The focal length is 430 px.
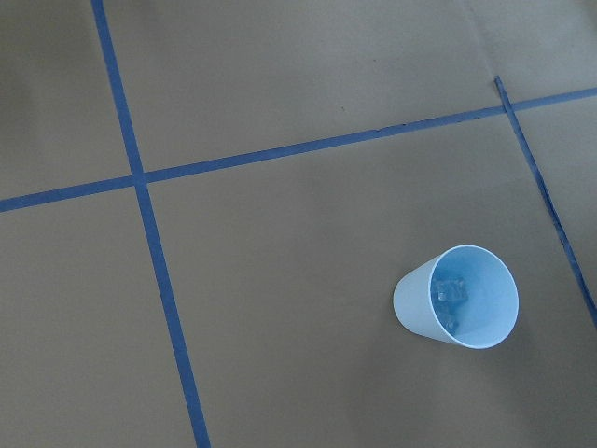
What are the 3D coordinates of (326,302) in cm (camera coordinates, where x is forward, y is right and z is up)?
(38.2, 2.4, -6.7)

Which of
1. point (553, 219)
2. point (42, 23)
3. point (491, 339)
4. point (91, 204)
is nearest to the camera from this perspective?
point (491, 339)

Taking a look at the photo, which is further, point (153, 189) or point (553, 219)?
point (553, 219)

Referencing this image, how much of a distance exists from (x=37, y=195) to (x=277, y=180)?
0.198m

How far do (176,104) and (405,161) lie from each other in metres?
0.226

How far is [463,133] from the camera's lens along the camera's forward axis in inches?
18.13

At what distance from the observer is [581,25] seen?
0.546 metres

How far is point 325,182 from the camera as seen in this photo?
0.410m

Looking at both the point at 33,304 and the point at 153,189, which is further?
the point at 153,189

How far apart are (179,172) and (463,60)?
0.337 meters

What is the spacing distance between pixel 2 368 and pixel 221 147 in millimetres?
241

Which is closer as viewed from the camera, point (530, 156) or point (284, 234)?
point (284, 234)

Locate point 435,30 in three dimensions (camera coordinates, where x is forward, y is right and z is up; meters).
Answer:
(0.487, 0.153, 0.220)

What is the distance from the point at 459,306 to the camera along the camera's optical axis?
0.381m

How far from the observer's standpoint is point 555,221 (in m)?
0.459

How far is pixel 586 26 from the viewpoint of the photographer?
0.547 metres

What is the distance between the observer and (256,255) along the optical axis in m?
0.378

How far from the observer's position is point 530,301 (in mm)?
430

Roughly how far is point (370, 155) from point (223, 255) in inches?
6.88

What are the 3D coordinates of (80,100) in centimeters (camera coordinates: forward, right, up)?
(37.5, -18.9, 10.9)

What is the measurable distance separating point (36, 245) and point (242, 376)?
0.629 feet

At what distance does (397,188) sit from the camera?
426 millimetres

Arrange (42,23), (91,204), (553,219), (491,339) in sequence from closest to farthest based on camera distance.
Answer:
(491,339) < (91,204) < (42,23) < (553,219)
